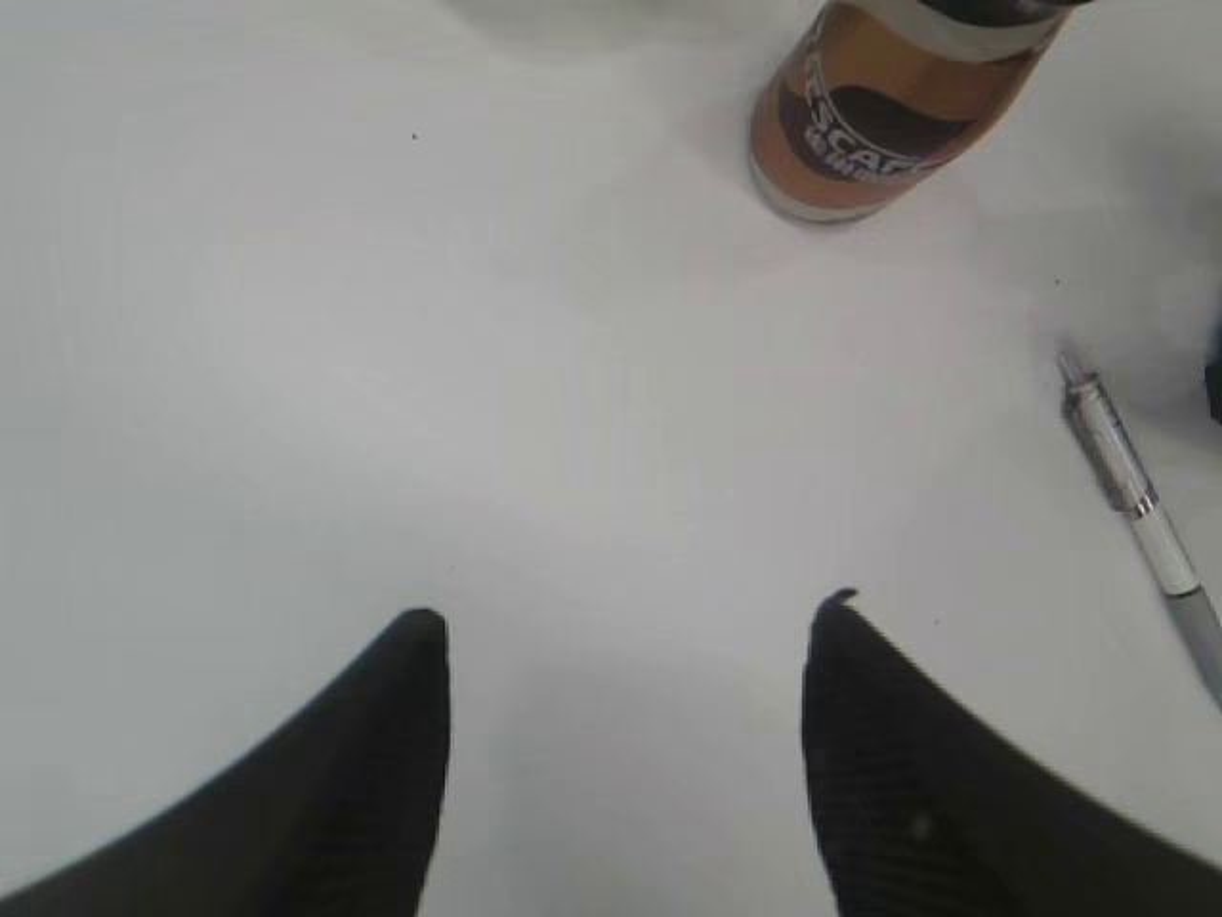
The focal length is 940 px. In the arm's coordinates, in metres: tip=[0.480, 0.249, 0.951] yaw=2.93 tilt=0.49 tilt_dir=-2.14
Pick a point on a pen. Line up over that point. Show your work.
Pen: at (1144, 539)
Where the gripper would land: (515, 572)
Offset right in the image: about 0.222 m
Offset up in the image: about 0.012 m
Image right, in the arm's axes = (cos(yaw), sin(yaw)) = (cos(2.93), sin(2.93)) = (-0.978, 0.210)
Image up, in the arm's axes = (-sin(yaw), cos(yaw)) = (-0.210, -0.978)
Move = offset right * image right + offset up * image up = 0.222 * (-0.978, 0.210) + 0.012 * (-0.210, -0.978) = (-0.220, 0.035) m
Target = tip + move = (0.480, 0.249) + (-0.220, 0.035) = (0.260, 0.284) m
Length of the move = sqrt((-0.220)^2 + 0.035^2) = 0.223 m
Already lined up (within 0.02 m)? 0.223 >= 0.02, so no
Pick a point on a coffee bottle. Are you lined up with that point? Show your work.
Coffee bottle: at (888, 96)
Where the gripper would land: (515, 572)
Offset right in the image: about 0.088 m
Offset up in the image: about 0.128 m
Image right, in the arm's axes = (cos(yaw), sin(yaw)) = (cos(2.93), sin(2.93)) = (-0.978, 0.210)
Image up, in the arm's axes = (-sin(yaw), cos(yaw)) = (-0.210, -0.978)
Move = offset right * image right + offset up * image up = 0.088 * (-0.978, 0.210) + 0.128 * (-0.210, -0.978) = (-0.113, -0.107) m
Target = tip + move = (0.480, 0.249) + (-0.113, -0.107) = (0.367, 0.142) m
Length of the move = sqrt((-0.113)^2 + (-0.107)^2) = 0.156 m
Lined up (within 0.02 m)? 0.156 >= 0.02, so no
